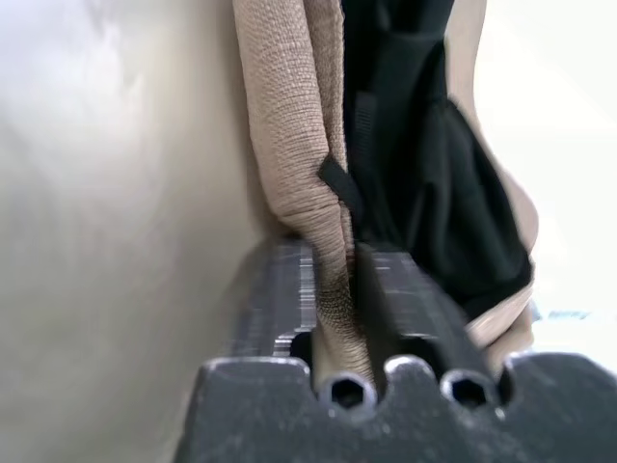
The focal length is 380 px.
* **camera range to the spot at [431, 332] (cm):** 6
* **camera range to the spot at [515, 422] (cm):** 4
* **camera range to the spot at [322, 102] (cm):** 9
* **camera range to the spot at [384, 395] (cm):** 5
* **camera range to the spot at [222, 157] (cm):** 10
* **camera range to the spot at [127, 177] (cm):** 9
